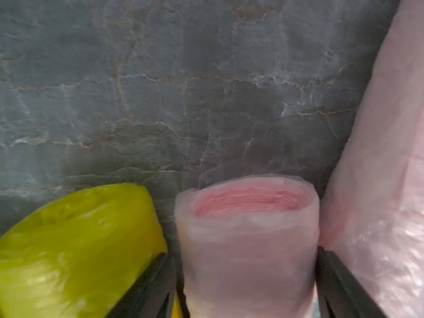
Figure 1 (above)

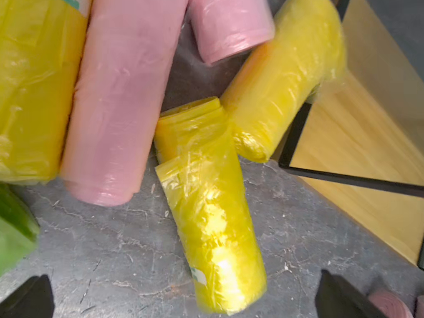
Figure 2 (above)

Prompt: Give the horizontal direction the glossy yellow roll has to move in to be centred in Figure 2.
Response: Left

